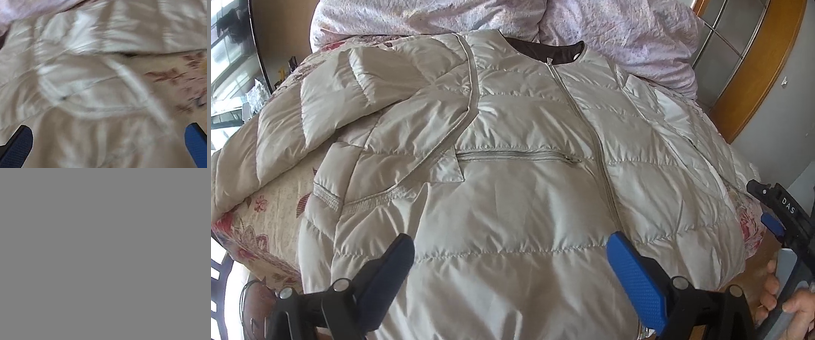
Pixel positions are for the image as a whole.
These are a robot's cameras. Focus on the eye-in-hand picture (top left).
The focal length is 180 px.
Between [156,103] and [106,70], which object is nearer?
[156,103]

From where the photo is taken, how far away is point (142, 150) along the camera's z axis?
0.187m

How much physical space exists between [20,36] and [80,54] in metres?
0.222

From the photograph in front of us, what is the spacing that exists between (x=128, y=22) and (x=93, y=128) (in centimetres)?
23.1

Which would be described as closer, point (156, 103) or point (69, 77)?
point (156, 103)

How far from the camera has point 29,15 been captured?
50.3 centimetres

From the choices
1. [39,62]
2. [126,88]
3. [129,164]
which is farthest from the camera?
[39,62]

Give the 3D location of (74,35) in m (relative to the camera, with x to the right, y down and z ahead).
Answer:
(-0.062, -0.103, 0.377)

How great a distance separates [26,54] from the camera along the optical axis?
0.394 m

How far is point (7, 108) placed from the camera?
28.2 cm

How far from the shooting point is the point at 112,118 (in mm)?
224

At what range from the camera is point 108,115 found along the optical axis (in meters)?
0.229

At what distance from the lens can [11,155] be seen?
8.7 centimetres

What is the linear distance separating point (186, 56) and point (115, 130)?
0.186m

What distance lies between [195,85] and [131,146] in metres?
0.134

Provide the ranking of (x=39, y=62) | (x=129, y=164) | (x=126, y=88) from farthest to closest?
(x=39, y=62), (x=126, y=88), (x=129, y=164)

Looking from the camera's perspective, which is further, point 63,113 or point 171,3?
point 171,3

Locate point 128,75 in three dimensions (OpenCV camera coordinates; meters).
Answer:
(0.035, -0.012, 0.254)

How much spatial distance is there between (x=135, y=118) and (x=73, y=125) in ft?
0.269

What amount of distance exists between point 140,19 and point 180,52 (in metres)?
0.114

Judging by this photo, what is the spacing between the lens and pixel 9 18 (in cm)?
49.7

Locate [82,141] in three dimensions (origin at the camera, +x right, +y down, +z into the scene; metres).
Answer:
(-0.026, 0.070, 0.216)

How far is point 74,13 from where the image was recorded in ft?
1.488
